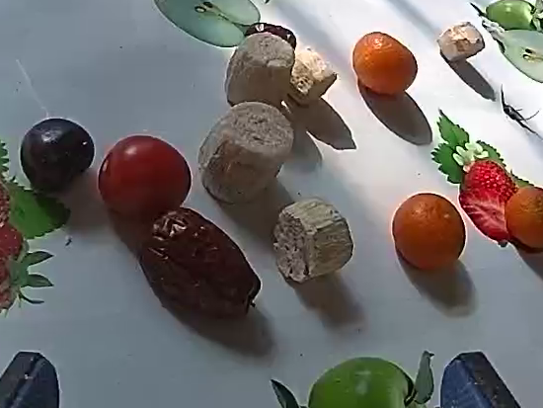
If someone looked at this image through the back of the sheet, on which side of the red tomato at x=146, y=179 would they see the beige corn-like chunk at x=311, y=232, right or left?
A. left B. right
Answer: A
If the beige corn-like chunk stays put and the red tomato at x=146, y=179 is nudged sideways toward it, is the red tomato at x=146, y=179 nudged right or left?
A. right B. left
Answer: A
